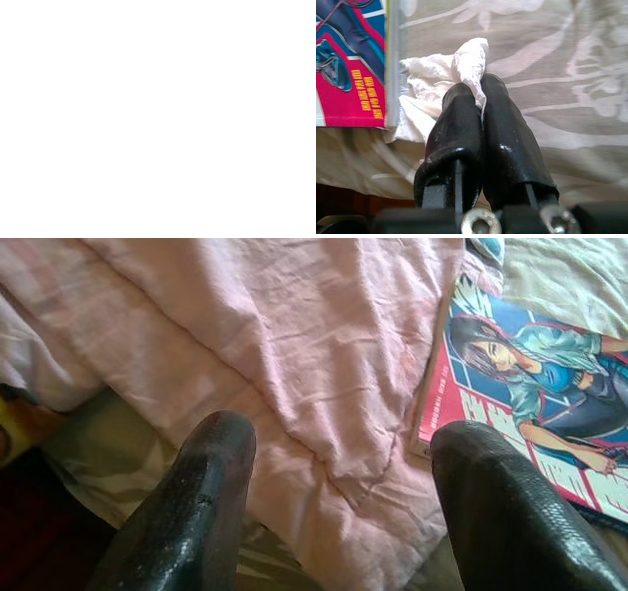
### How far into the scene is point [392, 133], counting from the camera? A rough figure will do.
Around 128 millimeters

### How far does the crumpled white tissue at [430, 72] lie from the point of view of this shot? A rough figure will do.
Around 124 millimeters

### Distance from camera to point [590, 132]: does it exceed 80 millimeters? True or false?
True

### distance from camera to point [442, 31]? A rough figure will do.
Around 116 millimeters

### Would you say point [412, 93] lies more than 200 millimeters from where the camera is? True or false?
False

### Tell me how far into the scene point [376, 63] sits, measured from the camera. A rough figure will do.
Around 126 millimeters

